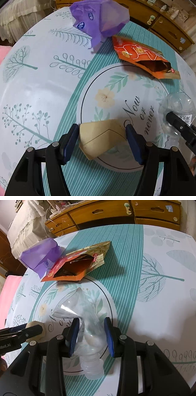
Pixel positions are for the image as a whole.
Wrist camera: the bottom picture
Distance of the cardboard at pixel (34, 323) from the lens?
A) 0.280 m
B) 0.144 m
B
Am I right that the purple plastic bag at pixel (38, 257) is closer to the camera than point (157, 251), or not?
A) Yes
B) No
B
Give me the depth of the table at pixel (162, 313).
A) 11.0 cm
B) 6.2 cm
A
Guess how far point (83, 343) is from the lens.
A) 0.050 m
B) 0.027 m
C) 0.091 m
C
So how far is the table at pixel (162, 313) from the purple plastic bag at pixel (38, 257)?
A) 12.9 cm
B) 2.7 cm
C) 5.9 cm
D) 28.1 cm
D
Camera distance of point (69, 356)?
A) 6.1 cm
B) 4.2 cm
A
